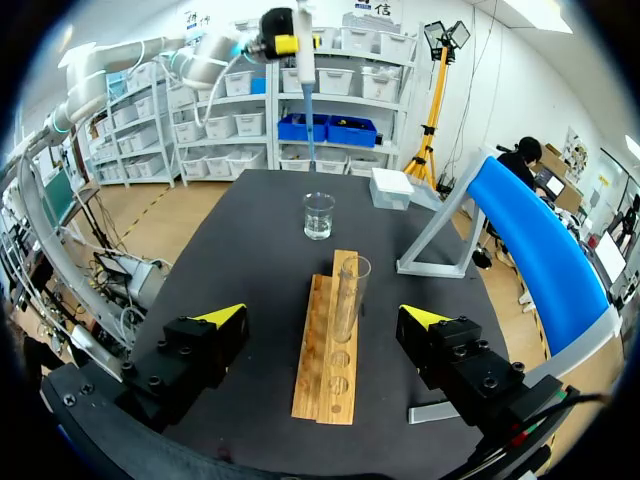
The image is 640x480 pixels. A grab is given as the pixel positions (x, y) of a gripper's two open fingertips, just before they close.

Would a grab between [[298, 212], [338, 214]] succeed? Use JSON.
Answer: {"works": true}

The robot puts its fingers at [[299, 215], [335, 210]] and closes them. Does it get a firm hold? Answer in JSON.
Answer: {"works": true}

